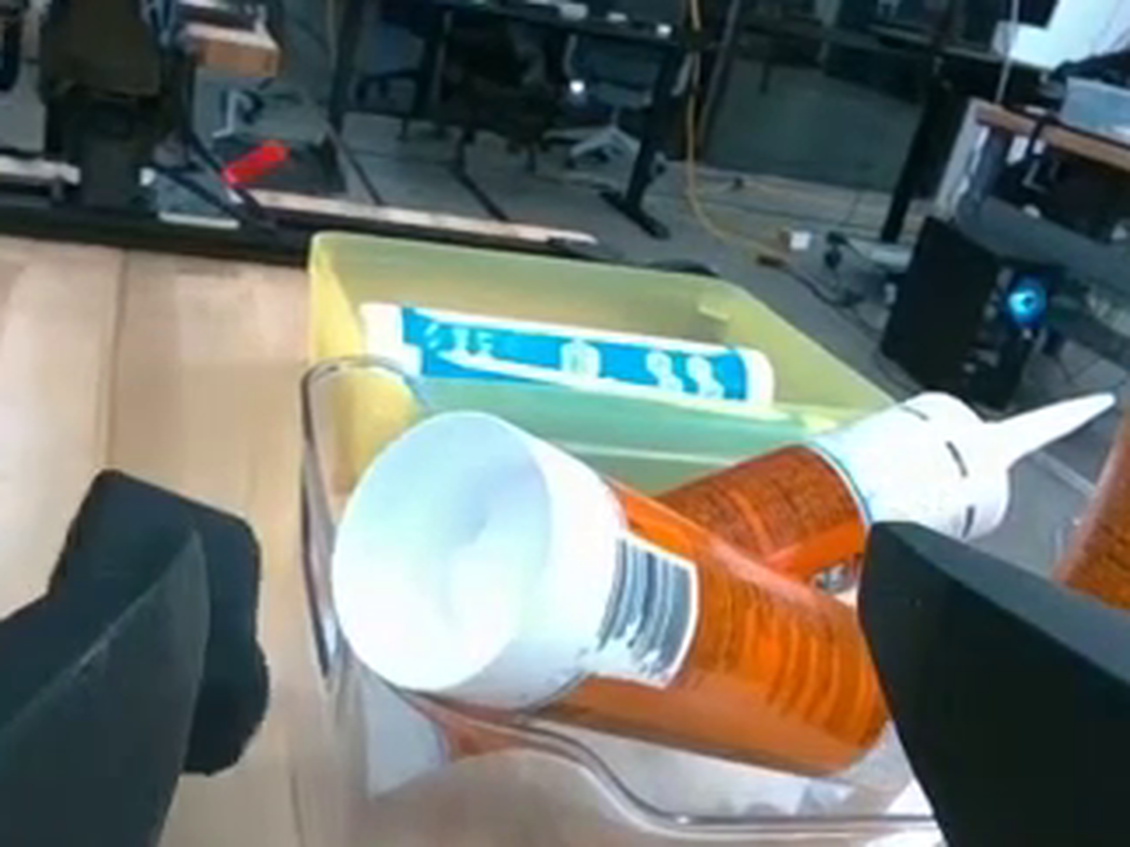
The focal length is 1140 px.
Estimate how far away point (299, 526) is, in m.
0.448
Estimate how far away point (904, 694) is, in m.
0.099
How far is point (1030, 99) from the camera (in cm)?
363.1
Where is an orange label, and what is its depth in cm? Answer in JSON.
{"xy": [764, 698], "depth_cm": 22.5}
